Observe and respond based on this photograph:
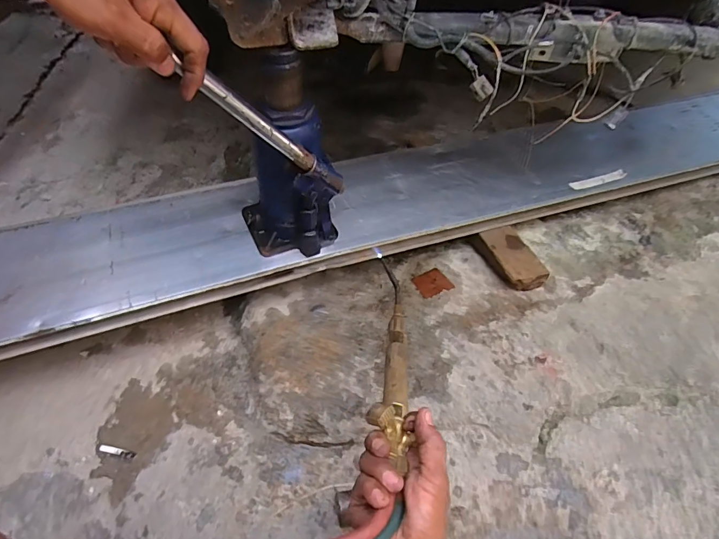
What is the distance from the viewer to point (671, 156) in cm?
87.3

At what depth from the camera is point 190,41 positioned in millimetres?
350

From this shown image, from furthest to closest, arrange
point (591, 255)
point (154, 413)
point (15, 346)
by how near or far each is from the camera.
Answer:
point (591, 255) → point (154, 413) → point (15, 346)

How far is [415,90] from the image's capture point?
119.6 cm

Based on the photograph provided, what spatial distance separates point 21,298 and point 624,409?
0.850 meters

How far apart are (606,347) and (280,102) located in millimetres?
578

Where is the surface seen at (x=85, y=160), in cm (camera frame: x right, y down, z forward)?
(-65.5, -26.1, 99.9)

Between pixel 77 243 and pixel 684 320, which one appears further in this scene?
pixel 684 320

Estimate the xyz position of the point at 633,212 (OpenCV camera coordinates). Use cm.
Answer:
(52.7, -11.1, 86.0)

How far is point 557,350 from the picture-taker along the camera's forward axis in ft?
2.099

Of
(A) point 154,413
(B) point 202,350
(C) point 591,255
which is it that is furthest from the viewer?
(C) point 591,255

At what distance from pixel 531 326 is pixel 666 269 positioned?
291 millimetres

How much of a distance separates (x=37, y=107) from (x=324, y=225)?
3.531 ft

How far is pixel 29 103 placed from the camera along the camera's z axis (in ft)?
3.815

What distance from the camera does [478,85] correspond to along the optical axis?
56.4 centimetres

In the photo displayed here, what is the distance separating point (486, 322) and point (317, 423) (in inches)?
11.77

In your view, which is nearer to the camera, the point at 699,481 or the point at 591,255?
the point at 699,481

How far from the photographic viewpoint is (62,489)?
0.542m

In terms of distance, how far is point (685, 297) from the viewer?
730 mm

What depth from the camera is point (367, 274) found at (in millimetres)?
740

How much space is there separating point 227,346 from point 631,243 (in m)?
0.729

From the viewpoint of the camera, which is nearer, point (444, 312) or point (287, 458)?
point (287, 458)

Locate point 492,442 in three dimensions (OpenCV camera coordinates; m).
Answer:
(0.178, 0.233, 0.589)
